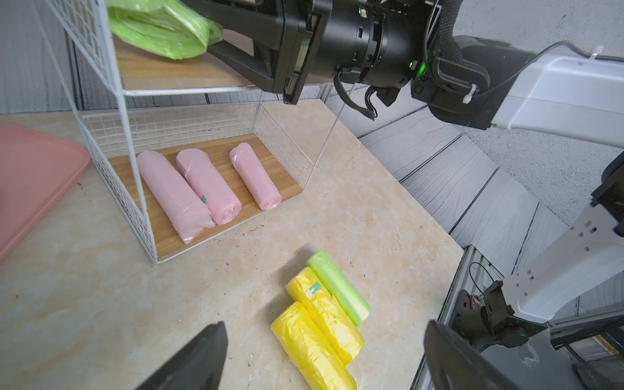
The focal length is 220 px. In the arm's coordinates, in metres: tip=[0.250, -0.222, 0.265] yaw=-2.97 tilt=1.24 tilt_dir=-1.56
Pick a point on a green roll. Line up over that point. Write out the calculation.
Green roll: pixel (339, 286)
Spot straight below the gripper: (233, 386)
Error right in the image: about 0.129 m
Error up in the image: about 0.122 m
Image right, in the arm's axes = (cos(yaw), sin(yaw)) = (cos(-2.97), sin(-2.97)) = (-0.985, -0.171)
Image up, in the arm's axes = (-sin(yaw), cos(yaw)) = (0.171, -0.985)
Move = error right * image right + error up * image up = 0.129 * (-0.985, -0.171) + 0.122 * (0.171, -0.985) = (-0.106, -0.142) m
Goal = tip + move = (0.250, -0.222) + (-0.106, -0.142) = (0.144, -0.364) m
Distance to move = sqrt((-0.106)^2 + (-0.142)^2) = 0.177 m
Already lined up (within 0.02 m)? 0.177 >= 0.02, so no
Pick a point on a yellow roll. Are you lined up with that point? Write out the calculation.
Yellow roll: pixel (306, 345)
Spot straight below the gripper: (233, 386)
Error right in the image: about 0.077 m
Error up in the image: about 0.039 m
Image right, in the arm's axes = (cos(yaw), sin(yaw)) = (cos(-2.97), sin(-2.97)) = (-0.985, -0.171)
Image up, in the arm's axes = (-sin(yaw), cos(yaw)) = (0.171, -0.985)
Move = error right * image right + error up * image up = 0.077 * (-0.985, -0.171) + 0.039 * (0.171, -0.985) = (-0.069, -0.052) m
Goal = tip + move = (0.250, -0.222) + (-0.069, -0.052) = (0.181, -0.274) m
Distance to move = sqrt((-0.069)^2 + (-0.052)^2) = 0.086 m
Lined up (within 0.02 m)? 0.086 >= 0.02, so no
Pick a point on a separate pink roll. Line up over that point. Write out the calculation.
Separate pink roll: pixel (248, 165)
Spot straight below the gripper: (233, 386)
Error right in the image: about -0.057 m, after correcting for the viewing angle (in raw pixels, the point is right of the landing spot)
Error up in the image: about 0.299 m
Image right, in the arm's axes = (cos(yaw), sin(yaw)) = (cos(-2.97), sin(-2.97)) = (-0.985, -0.171)
Image up, in the arm's axes = (-sin(yaw), cos(yaw)) = (0.171, -0.985)
Move = error right * image right + error up * image up = -0.057 * (-0.985, -0.171) + 0.299 * (0.171, -0.985) = (0.107, -0.285) m
Goal = tip + move = (0.250, -0.222) + (0.107, -0.285) = (0.357, -0.507) m
Distance to move = sqrt(0.107^2 + (-0.285)^2) = 0.304 m
Already lined up (within 0.02 m)? 0.304 >= 0.02, so no
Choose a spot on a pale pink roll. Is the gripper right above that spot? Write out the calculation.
Pale pink roll: pixel (187, 212)
Spot straight below the gripper: (233, 386)
Error right in the image: about -0.114 m
Error up in the image: about 0.173 m
Image right, in the arm's axes = (cos(yaw), sin(yaw)) = (cos(-2.97), sin(-2.97)) = (-0.985, -0.171)
Image up, in the arm's axes = (-sin(yaw), cos(yaw)) = (0.171, -0.985)
Move = error right * image right + error up * image up = -0.114 * (-0.985, -0.171) + 0.173 * (0.171, -0.985) = (0.142, -0.151) m
Goal = tip + move = (0.250, -0.222) + (0.142, -0.151) = (0.392, -0.373) m
Distance to move = sqrt(0.142^2 + (-0.151)^2) = 0.207 m
Lined up (within 0.02 m)? 0.207 >= 0.02, so no
